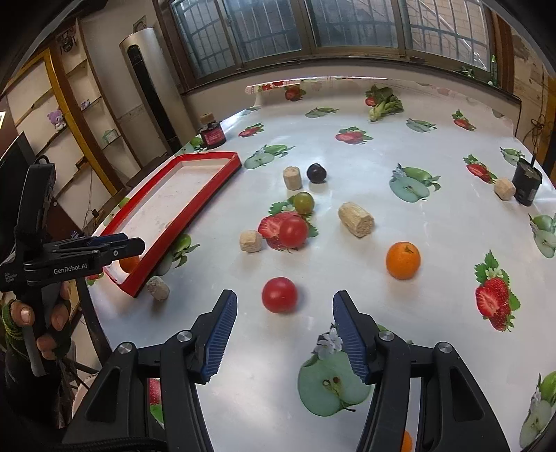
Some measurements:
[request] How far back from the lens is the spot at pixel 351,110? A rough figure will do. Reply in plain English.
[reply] Approximately 48 cm.
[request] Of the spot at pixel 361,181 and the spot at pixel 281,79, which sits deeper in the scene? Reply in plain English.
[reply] It would be the spot at pixel 281,79.
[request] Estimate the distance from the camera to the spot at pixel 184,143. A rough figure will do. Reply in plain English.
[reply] 181 cm from the camera.
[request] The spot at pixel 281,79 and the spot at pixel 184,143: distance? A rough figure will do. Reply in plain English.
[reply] Somewhere around 116 cm.
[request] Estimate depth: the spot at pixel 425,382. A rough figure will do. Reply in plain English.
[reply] Looks like 6 cm.
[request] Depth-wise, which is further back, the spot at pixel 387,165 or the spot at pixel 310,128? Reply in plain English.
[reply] The more distant is the spot at pixel 310,128.
